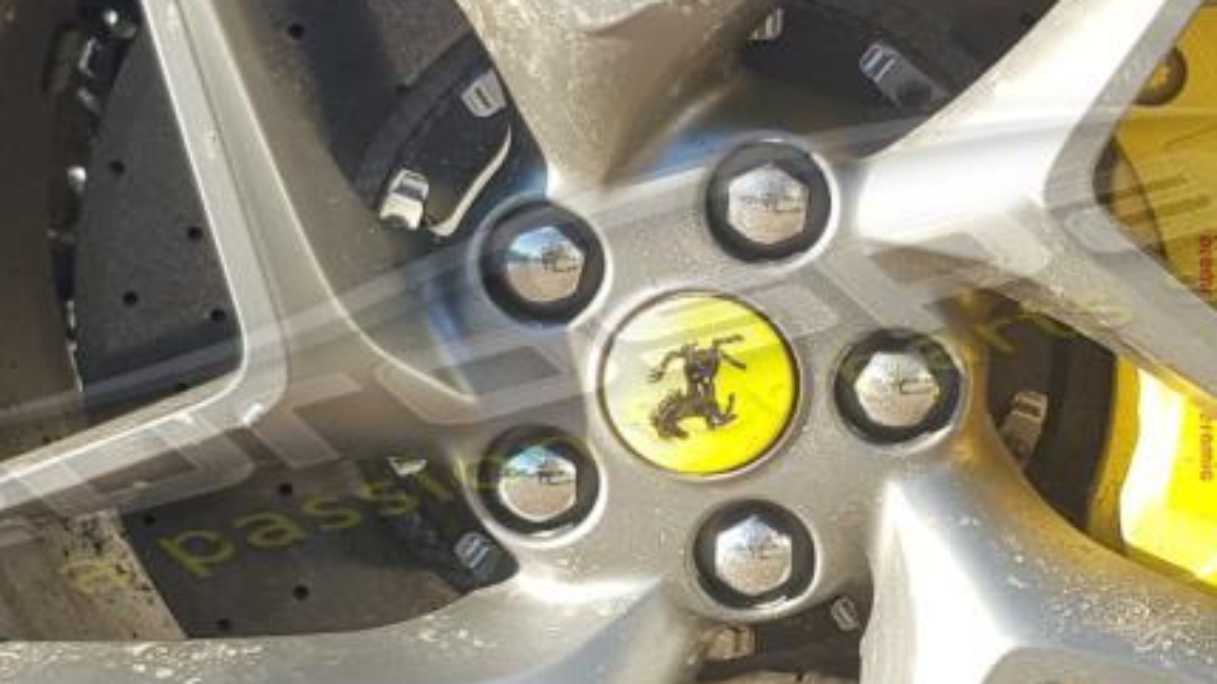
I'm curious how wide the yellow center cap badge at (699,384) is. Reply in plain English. It measures about 5.1cm.
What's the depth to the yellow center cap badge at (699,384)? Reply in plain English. About 56.5cm from the camera.
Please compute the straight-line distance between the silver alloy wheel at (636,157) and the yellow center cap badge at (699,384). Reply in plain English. 6.3cm or so.
